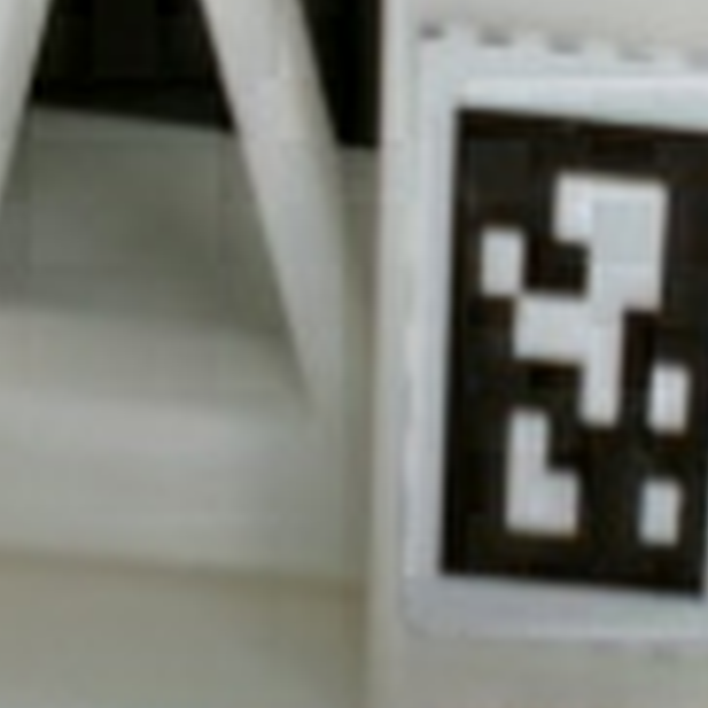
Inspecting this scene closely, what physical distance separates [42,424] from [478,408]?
34 mm

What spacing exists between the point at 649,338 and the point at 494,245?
12 millimetres

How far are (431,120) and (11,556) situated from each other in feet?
0.13

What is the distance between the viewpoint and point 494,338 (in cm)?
8.5

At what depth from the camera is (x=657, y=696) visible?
0.09 meters

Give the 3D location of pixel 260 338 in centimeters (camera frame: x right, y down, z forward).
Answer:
(-0.8, -0.1, 10.2)

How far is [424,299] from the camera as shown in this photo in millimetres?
84

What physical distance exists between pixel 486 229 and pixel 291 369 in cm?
2.2

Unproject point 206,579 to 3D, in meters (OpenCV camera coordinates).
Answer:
(-0.012, 0.010, 0.098)

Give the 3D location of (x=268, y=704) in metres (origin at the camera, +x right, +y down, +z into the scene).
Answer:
(-0.006, 0.015, 0.092)

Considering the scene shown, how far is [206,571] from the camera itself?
0.10m

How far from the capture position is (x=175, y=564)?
0.321 feet

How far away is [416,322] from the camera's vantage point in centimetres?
8.5

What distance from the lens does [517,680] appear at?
8.9 cm

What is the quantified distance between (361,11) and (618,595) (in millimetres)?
100

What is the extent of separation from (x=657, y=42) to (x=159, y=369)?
0.04 metres

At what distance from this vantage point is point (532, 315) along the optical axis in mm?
84

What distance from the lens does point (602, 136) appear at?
0.268 ft
